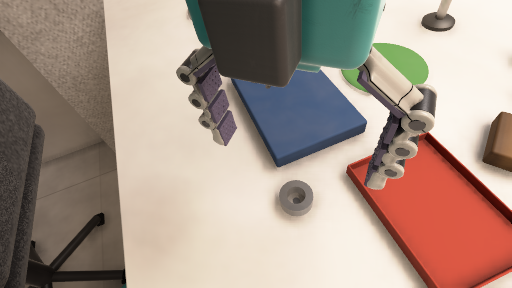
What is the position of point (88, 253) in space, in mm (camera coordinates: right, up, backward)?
(-671, -438, -1114)

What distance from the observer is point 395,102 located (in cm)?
13.8

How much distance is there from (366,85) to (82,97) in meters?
1.213

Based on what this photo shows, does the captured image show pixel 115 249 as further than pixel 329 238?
Yes

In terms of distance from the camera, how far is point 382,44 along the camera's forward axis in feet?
1.443

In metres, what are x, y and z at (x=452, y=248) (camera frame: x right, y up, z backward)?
(0.177, -0.094, -0.251)

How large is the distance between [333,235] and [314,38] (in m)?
0.220

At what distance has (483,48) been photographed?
408 millimetres

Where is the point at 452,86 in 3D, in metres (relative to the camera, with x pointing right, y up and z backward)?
(0.263, 0.077, -0.373)

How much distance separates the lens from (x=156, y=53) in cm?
51.6

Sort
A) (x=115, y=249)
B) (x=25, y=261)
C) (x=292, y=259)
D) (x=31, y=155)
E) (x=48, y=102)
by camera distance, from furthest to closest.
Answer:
1. (x=48, y=102)
2. (x=115, y=249)
3. (x=31, y=155)
4. (x=25, y=261)
5. (x=292, y=259)

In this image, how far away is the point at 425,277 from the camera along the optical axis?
0.781 ft

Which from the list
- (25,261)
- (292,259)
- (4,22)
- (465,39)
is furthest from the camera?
(4,22)

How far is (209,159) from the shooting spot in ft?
1.163

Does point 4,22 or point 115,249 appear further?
point 115,249

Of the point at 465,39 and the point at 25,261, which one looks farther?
the point at 25,261

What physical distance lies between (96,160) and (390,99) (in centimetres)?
154.0

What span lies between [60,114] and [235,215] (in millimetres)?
1330

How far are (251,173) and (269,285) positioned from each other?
12.3cm

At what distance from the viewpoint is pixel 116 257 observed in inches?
42.87

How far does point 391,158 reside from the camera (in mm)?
172

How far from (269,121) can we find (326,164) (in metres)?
0.087

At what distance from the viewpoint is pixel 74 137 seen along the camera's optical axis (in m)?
1.397
